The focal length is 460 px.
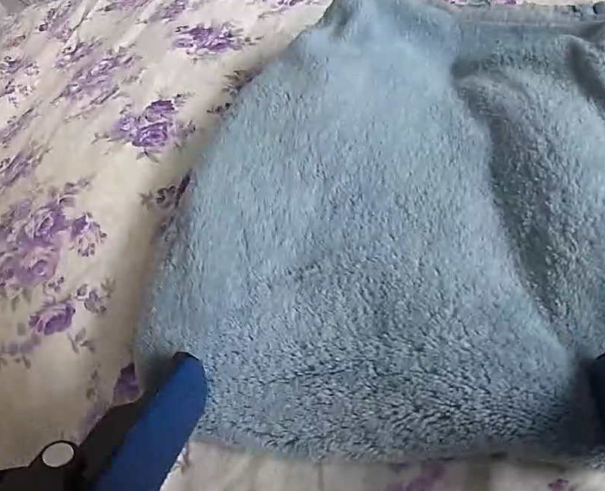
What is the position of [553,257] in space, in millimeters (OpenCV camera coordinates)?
(68, 4, 113)

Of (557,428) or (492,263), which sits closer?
(557,428)

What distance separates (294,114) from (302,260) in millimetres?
63

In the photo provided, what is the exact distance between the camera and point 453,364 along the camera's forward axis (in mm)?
109

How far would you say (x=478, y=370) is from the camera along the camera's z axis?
0.106m

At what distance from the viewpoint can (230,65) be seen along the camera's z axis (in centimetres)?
28.5

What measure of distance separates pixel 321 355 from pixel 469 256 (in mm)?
48

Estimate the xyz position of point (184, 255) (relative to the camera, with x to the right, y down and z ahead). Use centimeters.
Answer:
(-3.6, 0.3, 13.7)

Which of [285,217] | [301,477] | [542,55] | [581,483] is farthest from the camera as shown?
[542,55]

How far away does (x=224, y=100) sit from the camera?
0.264 m

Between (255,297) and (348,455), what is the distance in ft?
0.164

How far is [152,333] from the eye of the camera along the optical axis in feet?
0.413

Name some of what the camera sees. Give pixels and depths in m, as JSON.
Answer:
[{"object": "folded blue fleece garment", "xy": [522, 224], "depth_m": 0.124}]

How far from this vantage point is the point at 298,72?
0.595 ft

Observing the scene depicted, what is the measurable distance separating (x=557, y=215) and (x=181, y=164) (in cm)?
17.9

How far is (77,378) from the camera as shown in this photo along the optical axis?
159mm

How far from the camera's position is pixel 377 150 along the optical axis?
0.157 m

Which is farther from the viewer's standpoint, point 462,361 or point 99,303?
point 99,303
